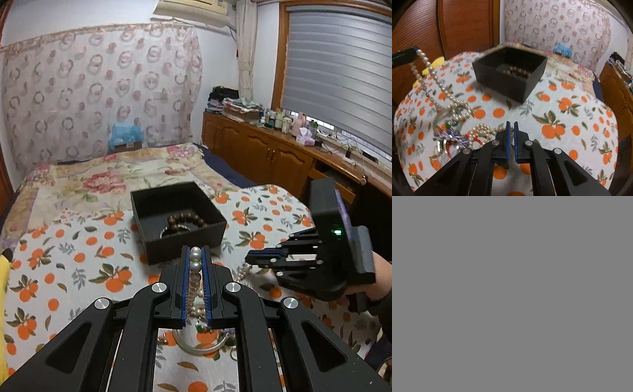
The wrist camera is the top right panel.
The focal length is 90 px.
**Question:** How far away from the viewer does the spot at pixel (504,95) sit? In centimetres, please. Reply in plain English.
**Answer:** Seen from the camera, the spot at pixel (504,95) lies at a depth of 18.9 centimetres.

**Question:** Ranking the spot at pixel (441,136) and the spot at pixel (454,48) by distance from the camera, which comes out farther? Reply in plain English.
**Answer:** Comparing the spot at pixel (454,48) and the spot at pixel (441,136), the more distant object is the spot at pixel (454,48).

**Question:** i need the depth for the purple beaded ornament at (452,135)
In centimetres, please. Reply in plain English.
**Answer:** The camera depth at the purple beaded ornament at (452,135) is 11.1 centimetres.

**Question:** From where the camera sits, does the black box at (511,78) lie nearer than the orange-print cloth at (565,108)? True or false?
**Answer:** true

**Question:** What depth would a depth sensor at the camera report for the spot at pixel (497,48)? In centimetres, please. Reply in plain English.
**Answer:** From the viewpoint of this photo, the spot at pixel (497,48) is 106.7 centimetres away.

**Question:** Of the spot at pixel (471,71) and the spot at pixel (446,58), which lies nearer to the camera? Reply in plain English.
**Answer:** The spot at pixel (471,71) and the spot at pixel (446,58) differ in depth, and the closer of them is the spot at pixel (471,71).

